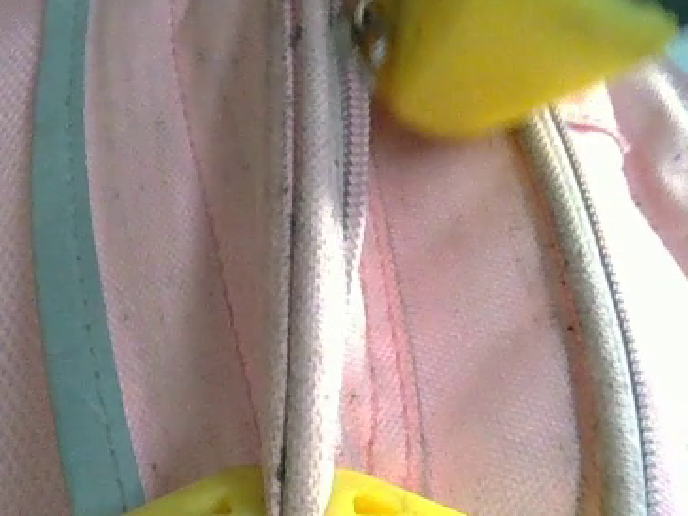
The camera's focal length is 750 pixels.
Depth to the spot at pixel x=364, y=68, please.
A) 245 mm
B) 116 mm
B
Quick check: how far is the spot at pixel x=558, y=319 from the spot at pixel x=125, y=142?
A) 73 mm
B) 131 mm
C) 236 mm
A
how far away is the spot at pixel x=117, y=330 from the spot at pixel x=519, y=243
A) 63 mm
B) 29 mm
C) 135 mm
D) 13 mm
A
